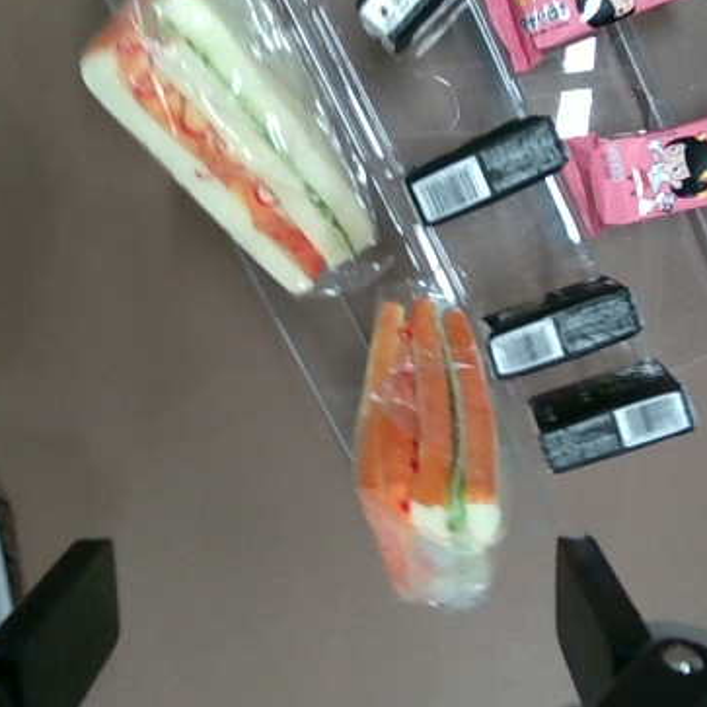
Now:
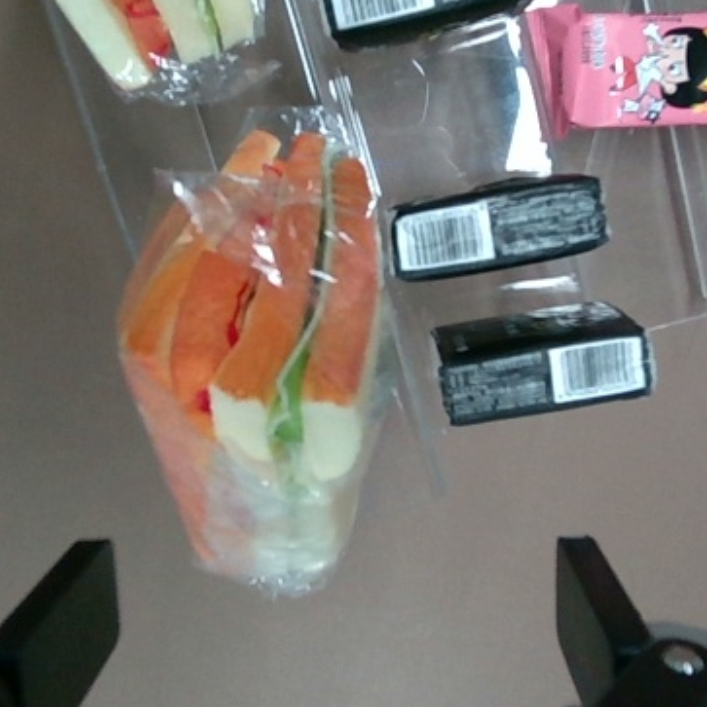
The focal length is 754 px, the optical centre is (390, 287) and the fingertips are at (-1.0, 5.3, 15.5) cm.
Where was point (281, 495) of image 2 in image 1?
[454, 551]
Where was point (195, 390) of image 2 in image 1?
[399, 502]
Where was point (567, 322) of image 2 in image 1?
[625, 385]
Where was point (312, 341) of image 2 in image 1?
[462, 467]
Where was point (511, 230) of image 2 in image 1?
[571, 334]
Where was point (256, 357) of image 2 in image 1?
[432, 479]
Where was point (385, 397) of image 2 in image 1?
[507, 478]
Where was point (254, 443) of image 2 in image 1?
[437, 526]
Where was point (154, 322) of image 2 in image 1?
[370, 466]
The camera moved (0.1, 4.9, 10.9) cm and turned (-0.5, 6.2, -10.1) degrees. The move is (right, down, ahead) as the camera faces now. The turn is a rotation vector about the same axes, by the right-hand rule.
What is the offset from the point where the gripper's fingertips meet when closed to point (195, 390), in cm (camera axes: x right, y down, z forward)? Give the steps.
In image 1: (399, 502)
Lens distortion: small
Without the rotation = (399, 502) rotated by (0.5, -6.2, 10.1) degrees = (280, 488)
Parallax in y = 488 − 390 = 98 px
Pixels from centre = 488 − 287 = 201 px
Depth = (focal length × move down − pixels from centre × move ahead) ÷ parallax = (754 × 4.9 − 201 × 10.9) ÷ 98 = (3694.6 − 2190.9) ÷ 98 = 1503.7 ÷ 98 = 15.3 cm
Right of the camera = (x − centre x) × depth ÷ focal length = (195 − 390) × 15.3 ÷ 754 = -4.0 cm
Down from the camera = (y − centre y) × depth ÷ focal length = (390 − 287) × 15.3 ÷ 754 = 2.1 cm
From the fingertips = (right, down, depth) − fingertips = (-4.0, 2.1, 15.3) − (-1.0, 5.3, 15.5) = (-3.0, -3.2, -0.2) cm
Between the fingers? no
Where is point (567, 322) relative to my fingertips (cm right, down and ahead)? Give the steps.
In image 1: (625, 385)
Lens distortion: small
Without the rotation = (625, 385) rotated by (0.5, -6.2, 10.1) degrees = (519, 407)
Parallax in y = 407 − 322 = 85 px
Pixels from centre = 407 − 287 = 120 px
Depth = (focal length × move down − pixels from centre × move ahead) ÷ parallax = (754 × 4.9 − 120 × 10.9) ÷ 85 = (3694.6 − 1308) ÷ 85 = 2386.6 ÷ 85 = 28.1 cm
Right of the camera = (x − centre x) × depth ÷ focal length = (567 − 390) × 28.1 ÷ 754 = 6.6 cm
Down from the camera = (y − centre y) × depth ÷ focal length = (322 − 287) × 28.1 ÷ 754 = 1.3 cm
From the fingertips = (right, down, depth) − fingertips = (6.6, 1.3, 28.1) − (-1.0, 5.3, 15.5) = (7.6, -4.0, 12.6) cm
Between the fingers? no
